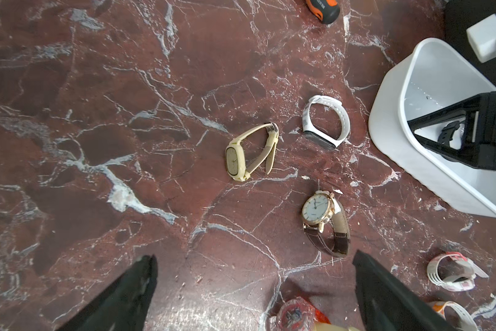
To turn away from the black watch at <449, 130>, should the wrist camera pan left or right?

left

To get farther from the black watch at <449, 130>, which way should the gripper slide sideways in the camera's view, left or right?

left

